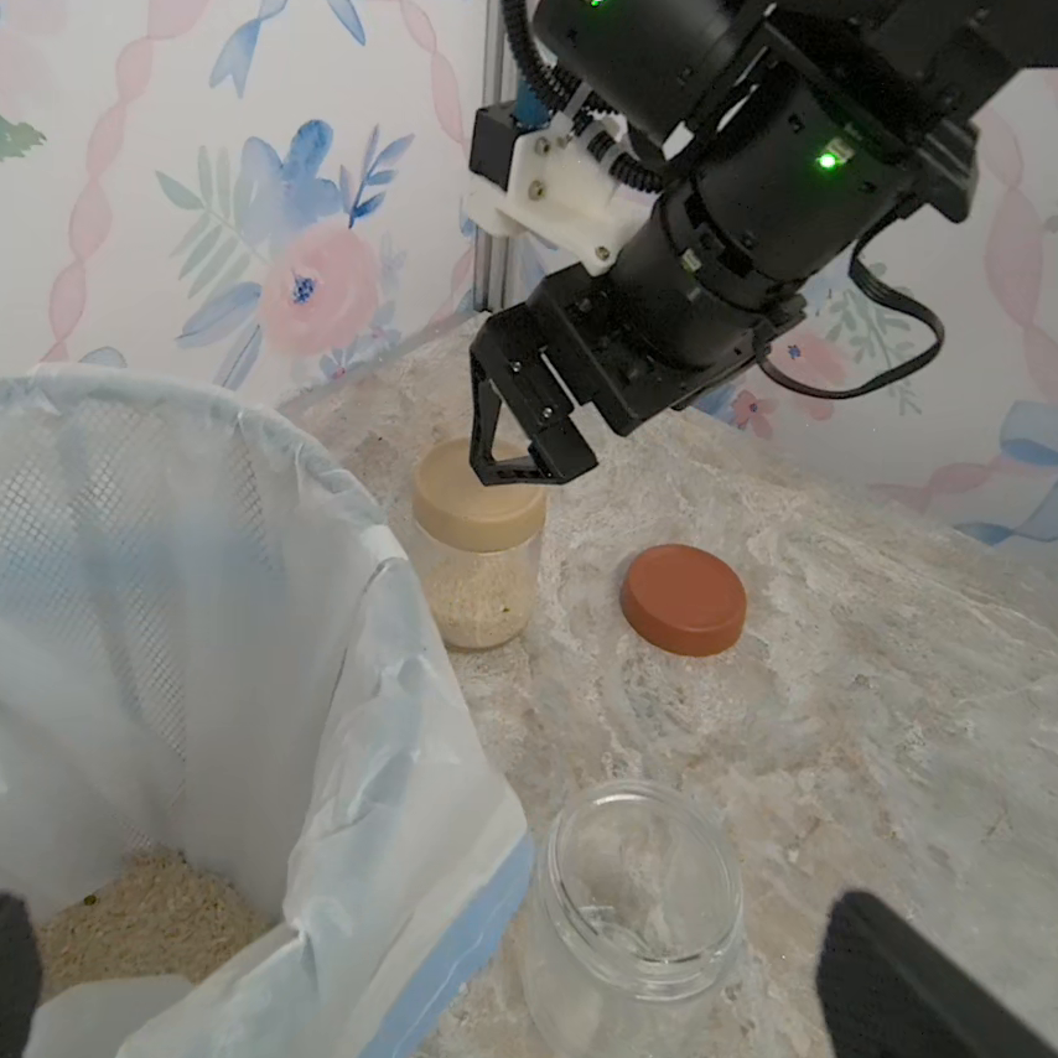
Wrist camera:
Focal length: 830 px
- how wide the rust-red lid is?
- About 7.9 centimeters, judging by the image.
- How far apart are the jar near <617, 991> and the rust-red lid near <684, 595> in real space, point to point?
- roughly 27.9 centimeters
